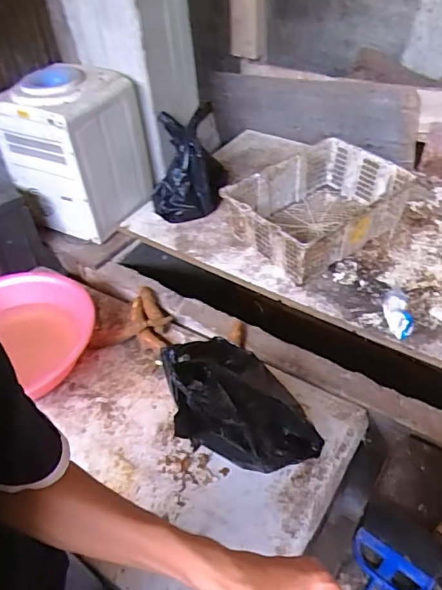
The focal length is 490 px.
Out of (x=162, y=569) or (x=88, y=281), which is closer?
(x=162, y=569)

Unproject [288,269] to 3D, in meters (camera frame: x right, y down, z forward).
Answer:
(0.176, -0.067, 1.270)

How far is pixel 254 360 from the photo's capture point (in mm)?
987

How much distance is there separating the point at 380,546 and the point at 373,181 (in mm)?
1039

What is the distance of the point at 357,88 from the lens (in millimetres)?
1520

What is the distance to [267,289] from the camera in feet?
4.207

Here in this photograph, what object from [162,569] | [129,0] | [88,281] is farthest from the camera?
[88,281]

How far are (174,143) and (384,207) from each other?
2.133ft

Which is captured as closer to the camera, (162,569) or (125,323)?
(162,569)

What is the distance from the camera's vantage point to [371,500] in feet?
2.958

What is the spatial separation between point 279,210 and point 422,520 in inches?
36.38

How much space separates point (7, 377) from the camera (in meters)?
0.325

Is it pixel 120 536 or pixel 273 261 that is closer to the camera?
pixel 120 536

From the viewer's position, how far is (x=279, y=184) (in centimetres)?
143.4

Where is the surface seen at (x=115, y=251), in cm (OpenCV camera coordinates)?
(-32.5, -13.4, 150.6)

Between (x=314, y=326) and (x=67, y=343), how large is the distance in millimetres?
622

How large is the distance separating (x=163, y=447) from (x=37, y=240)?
29.83 inches

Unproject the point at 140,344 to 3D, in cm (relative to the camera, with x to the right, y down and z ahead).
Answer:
(-19.7, 12.1, 120.6)

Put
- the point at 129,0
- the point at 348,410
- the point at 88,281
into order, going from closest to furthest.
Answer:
the point at 348,410 < the point at 129,0 < the point at 88,281

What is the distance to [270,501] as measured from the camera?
92.1 cm

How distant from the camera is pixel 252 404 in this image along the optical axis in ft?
2.892

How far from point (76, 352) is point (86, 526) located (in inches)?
33.14

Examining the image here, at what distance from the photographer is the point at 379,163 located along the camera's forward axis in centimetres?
141.2
